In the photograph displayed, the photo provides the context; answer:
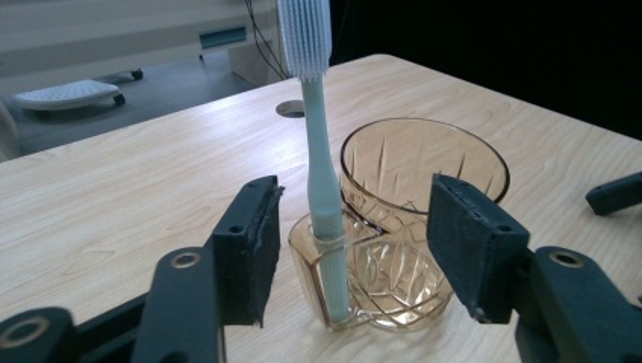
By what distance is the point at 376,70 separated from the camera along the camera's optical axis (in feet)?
1.683

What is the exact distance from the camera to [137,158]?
32.7 cm

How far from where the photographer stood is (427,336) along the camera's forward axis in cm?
18.9

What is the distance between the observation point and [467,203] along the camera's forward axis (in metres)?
0.083

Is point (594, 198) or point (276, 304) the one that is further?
point (594, 198)

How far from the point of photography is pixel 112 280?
217 mm

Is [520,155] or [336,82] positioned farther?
[336,82]

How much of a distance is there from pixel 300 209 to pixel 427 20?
121.5 cm

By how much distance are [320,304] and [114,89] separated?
73.48 inches

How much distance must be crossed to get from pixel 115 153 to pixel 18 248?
0.123 meters

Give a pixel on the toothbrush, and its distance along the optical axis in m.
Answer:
(321,188), 0.118 m

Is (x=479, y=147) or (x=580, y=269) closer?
(x=580, y=269)

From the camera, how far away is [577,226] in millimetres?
257

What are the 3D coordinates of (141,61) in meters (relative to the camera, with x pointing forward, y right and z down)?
(1.251, -0.689, -0.463)

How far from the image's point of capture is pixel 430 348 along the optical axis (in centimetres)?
18.4

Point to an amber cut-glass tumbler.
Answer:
[409,220]

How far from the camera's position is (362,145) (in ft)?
0.588

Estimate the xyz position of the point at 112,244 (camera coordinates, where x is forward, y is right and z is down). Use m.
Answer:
(0.241, -0.154, 0.046)
